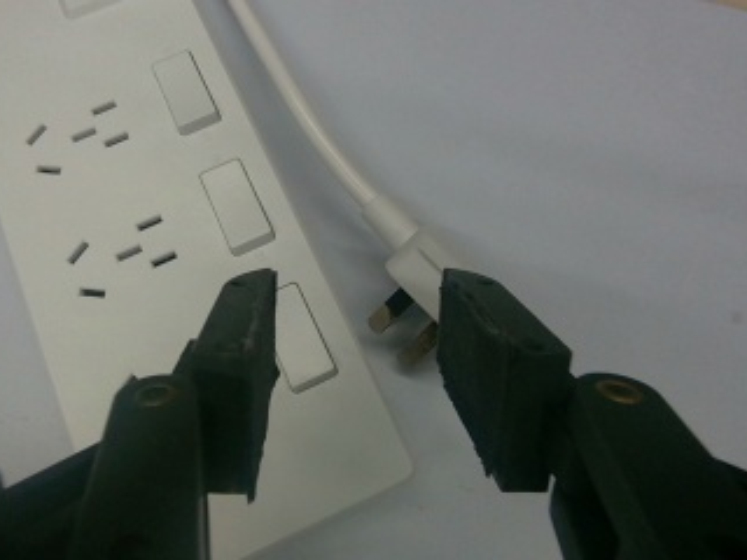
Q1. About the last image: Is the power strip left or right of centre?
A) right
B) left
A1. B) left

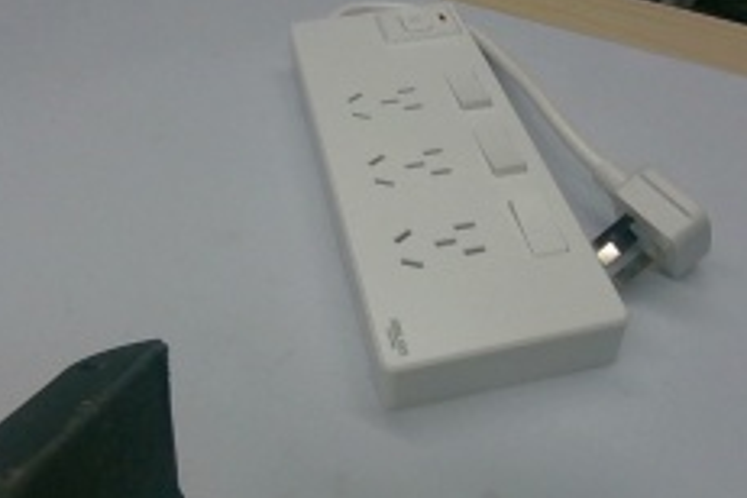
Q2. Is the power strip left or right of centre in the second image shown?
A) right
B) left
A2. A) right

